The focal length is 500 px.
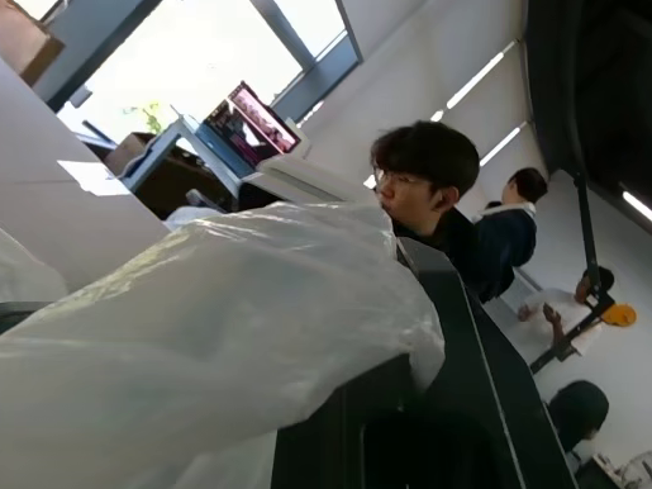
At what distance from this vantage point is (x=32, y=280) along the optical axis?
1.310 ft

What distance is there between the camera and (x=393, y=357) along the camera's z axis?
6.7cm

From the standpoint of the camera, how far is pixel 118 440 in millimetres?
72

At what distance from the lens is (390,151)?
3.517ft

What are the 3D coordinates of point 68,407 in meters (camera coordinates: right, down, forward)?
(-0.037, 0.023, 0.073)

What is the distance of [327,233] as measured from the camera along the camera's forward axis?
82 mm

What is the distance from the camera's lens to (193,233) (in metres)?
0.084

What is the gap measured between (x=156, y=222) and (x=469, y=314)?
2.318ft

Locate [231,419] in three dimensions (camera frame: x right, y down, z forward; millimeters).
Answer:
(-13, 25, 72)

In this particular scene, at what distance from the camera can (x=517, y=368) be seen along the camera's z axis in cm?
6.3

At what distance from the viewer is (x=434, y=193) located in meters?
1.070

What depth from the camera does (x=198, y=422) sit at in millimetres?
72

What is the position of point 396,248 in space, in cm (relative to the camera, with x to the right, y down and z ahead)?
(1.2, 0.1, 8.6)

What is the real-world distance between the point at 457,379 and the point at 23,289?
0.404 meters

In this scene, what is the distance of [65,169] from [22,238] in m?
0.224
